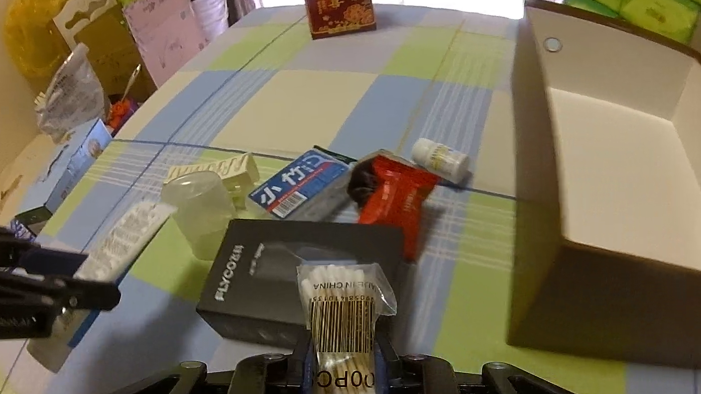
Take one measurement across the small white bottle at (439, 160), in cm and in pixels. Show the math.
Actual size ≈ 5.7 cm
Edges: (411, 149), (471, 174)
Size in pixels = √((471 - 411)² + (174 - 149)²) = 65 px
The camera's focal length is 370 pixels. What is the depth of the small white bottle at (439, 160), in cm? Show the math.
Depth = focal length × actual size / size in pixels = 370 × 5.7 / 65 = 32.4 cm
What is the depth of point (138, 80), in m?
1.009
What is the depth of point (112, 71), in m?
0.973
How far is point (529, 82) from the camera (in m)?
0.255
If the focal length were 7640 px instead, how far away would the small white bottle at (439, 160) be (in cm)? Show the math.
Depth = focal length × actual size / size in pixels = 7640 × 5.7 / 65 = 670.0 cm
